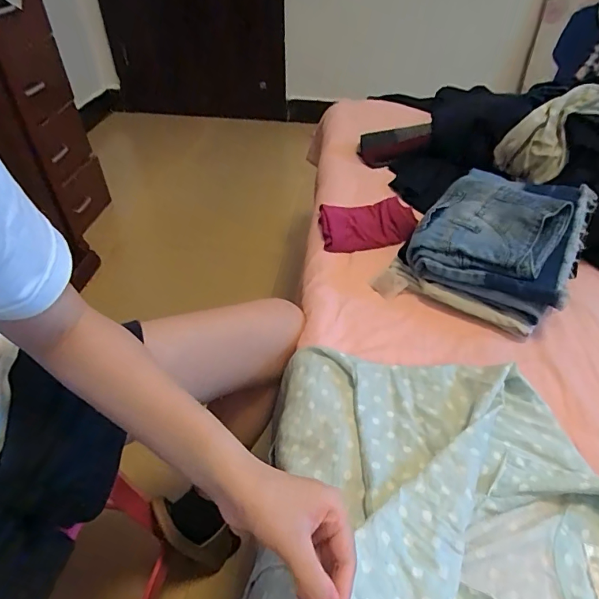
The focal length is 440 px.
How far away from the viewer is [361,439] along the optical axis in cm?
47.4

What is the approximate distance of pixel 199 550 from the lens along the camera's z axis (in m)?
0.73

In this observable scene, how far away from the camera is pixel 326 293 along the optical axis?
65.2 cm

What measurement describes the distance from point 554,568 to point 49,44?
5.446 ft

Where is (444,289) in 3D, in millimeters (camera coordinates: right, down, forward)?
(204, -14, 620)

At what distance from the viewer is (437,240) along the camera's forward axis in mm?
638

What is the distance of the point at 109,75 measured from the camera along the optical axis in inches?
89.78

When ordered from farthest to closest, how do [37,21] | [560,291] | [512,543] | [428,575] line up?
[37,21] > [560,291] > [512,543] > [428,575]

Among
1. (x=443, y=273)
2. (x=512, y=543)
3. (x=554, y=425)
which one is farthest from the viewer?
(x=443, y=273)

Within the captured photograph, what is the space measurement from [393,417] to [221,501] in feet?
0.82

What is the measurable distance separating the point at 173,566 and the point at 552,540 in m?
0.62

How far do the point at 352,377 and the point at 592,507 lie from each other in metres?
0.27

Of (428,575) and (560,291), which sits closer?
(428,575)

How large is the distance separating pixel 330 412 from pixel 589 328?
37.6 cm

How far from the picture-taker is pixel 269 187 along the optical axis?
2207 mm

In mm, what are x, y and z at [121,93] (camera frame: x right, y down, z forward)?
(-947, -1098, 2345)

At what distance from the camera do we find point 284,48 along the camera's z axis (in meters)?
1.87

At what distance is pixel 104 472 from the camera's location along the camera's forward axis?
0.46 metres

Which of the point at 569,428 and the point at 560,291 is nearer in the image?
the point at 569,428

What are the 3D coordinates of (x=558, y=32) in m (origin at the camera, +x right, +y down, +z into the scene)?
(1.199, -1.234, 2.037)

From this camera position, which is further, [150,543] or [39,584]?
[150,543]

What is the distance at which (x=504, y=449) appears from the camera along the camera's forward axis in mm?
469

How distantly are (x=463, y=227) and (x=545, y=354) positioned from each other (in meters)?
0.21
